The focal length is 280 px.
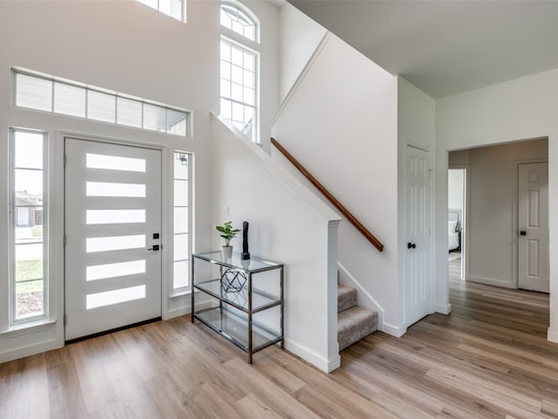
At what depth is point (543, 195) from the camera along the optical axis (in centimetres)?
414

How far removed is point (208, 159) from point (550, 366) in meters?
4.07

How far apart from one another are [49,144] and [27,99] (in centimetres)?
44

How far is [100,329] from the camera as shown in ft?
9.89

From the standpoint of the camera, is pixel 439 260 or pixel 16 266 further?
pixel 439 260

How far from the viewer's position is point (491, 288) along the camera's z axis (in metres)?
4.39

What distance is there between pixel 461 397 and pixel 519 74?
10.1 feet

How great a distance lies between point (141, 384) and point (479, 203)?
5321 mm

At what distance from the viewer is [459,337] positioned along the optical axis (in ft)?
9.26

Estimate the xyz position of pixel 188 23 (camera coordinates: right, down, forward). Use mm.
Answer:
(-1164, -2419, 3688)

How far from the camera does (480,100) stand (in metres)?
3.13

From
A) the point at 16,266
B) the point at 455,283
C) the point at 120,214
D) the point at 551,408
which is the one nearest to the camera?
the point at 551,408

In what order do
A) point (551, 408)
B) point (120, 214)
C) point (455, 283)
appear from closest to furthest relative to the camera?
point (551, 408) < point (120, 214) < point (455, 283)

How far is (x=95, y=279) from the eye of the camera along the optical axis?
3002 mm

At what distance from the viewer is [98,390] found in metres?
2.13

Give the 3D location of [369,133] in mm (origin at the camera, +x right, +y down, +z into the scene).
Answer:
(996, -829, 3051)

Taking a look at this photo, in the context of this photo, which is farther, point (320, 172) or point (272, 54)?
point (272, 54)

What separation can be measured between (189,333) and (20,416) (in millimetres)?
1367

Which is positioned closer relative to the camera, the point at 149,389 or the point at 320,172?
the point at 149,389

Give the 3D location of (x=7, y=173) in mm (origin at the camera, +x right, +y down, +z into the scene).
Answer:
(-2374, -318, 2544)

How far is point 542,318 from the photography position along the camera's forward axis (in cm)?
323

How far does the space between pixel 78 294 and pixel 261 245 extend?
1.89 meters

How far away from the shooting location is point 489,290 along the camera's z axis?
4.29m
